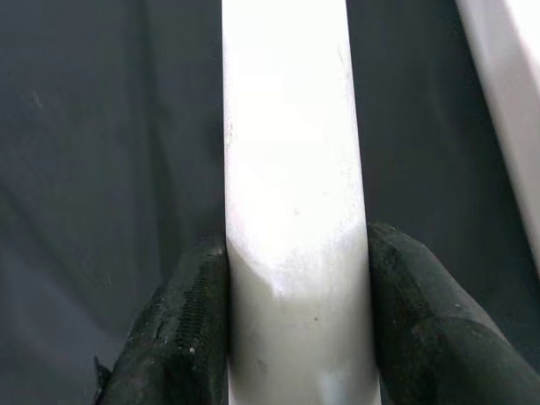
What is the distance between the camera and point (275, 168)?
7.8 centimetres.
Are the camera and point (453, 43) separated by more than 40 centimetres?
no
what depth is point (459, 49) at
About 23.2 centimetres.
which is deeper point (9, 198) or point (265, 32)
Point (9, 198), I'd say.
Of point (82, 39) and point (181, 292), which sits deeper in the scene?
Point (82, 39) is further away.
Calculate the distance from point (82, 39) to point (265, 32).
It's about 23.7 centimetres.
